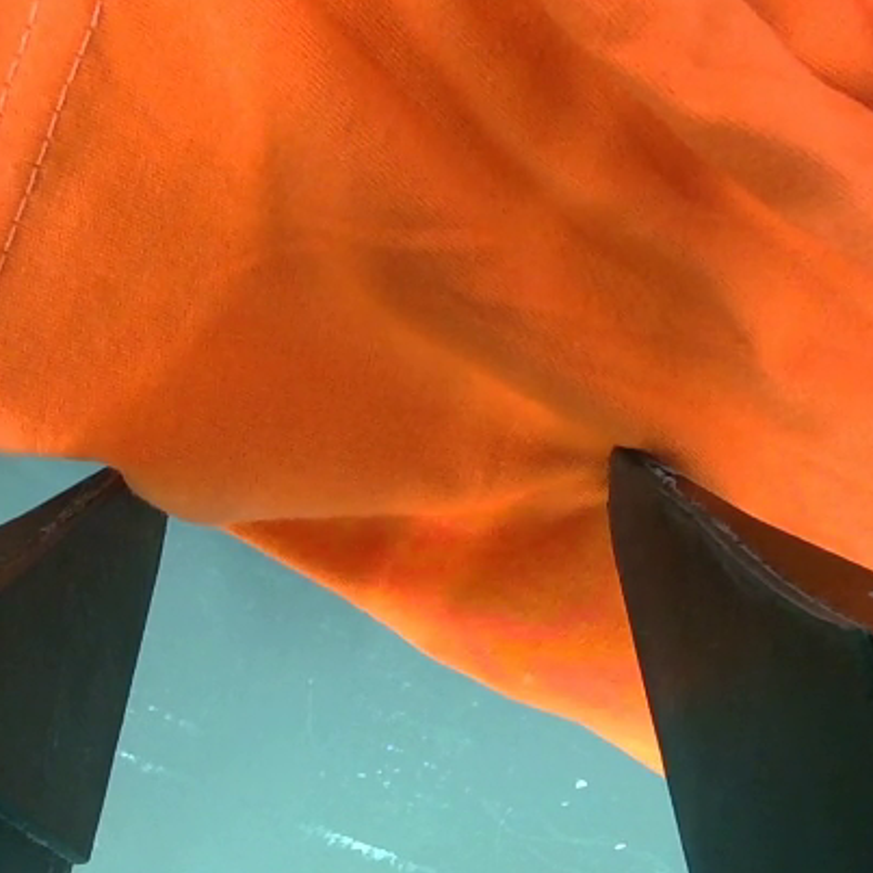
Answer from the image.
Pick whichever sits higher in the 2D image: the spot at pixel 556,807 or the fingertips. The fingertips
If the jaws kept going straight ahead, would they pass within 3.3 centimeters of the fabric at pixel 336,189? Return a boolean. False
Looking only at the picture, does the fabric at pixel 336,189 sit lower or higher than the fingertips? Higher
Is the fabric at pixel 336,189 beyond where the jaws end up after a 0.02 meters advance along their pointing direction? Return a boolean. False
